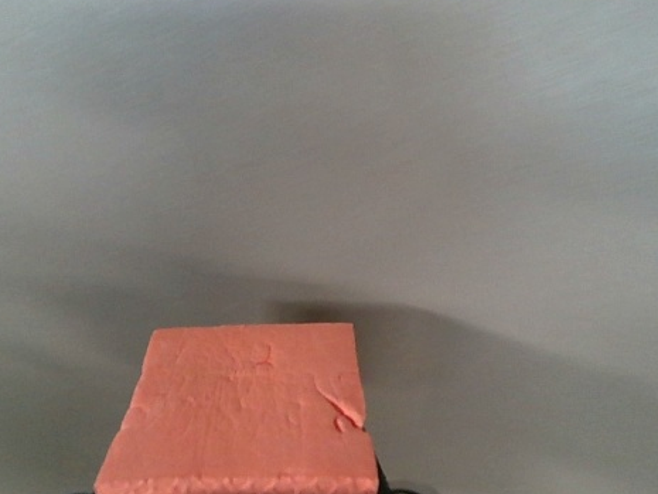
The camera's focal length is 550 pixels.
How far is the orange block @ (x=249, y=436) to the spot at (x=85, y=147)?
13.5 cm
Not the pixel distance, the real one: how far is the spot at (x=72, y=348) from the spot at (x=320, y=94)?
15.4 cm
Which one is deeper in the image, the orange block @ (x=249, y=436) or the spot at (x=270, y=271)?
the spot at (x=270, y=271)
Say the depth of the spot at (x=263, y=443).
11.9 cm
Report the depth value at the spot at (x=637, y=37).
16.2 cm
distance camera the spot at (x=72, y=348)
23.3 cm
